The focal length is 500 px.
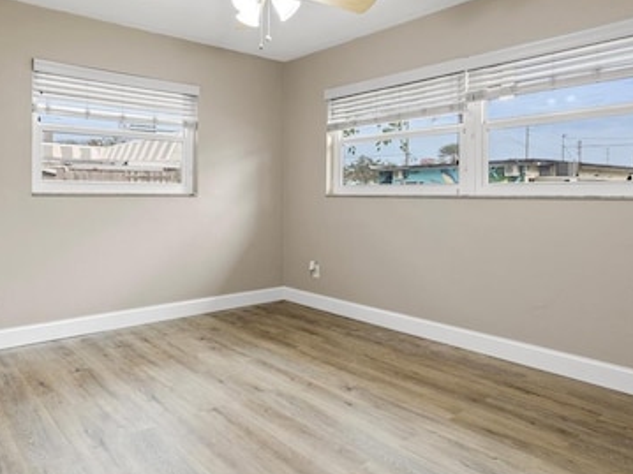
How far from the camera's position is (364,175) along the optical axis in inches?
173

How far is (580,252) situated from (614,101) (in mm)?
892

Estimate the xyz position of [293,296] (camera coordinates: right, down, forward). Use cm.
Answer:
(-26, 58, 501)

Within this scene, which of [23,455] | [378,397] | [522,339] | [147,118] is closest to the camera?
[23,455]

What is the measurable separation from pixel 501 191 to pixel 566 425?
4.90 ft

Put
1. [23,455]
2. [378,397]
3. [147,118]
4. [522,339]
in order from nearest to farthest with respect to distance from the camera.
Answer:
[23,455]
[378,397]
[522,339]
[147,118]

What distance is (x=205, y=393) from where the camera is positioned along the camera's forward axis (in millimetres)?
2754

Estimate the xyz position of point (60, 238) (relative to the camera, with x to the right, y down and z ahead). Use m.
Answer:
(-1.91, 0.01, 3.54)

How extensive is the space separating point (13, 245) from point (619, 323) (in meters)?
3.85

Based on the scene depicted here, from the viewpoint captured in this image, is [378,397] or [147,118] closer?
[378,397]

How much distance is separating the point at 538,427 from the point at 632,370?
2.68ft

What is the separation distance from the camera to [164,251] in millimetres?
4150

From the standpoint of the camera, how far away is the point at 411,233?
3.98 metres

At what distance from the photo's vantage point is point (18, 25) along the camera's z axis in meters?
3.22

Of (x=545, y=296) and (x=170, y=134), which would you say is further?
(x=170, y=134)

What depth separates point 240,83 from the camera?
180 inches

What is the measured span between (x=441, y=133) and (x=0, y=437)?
3.31 metres

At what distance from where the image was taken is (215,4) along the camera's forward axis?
11.0 feet

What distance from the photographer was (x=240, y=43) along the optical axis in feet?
14.0

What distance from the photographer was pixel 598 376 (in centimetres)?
307

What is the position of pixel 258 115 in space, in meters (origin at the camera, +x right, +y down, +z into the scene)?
(-0.59, -1.20, 4.76)

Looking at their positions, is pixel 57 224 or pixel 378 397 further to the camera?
pixel 57 224

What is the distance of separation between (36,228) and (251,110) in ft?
7.27
